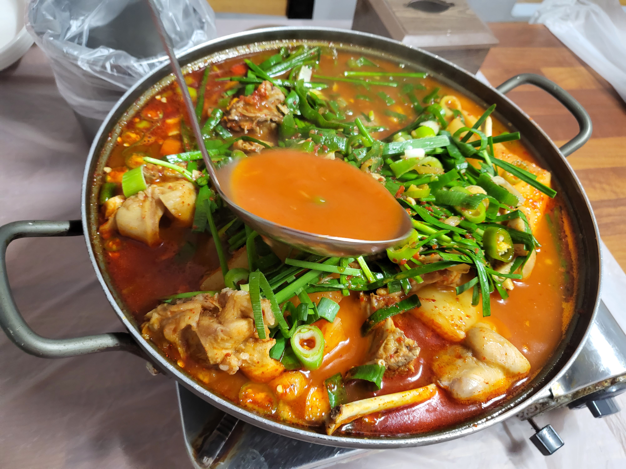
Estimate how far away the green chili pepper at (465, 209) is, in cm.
36.0
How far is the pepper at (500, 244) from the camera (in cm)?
28.9
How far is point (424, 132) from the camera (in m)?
0.396
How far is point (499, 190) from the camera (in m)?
0.365
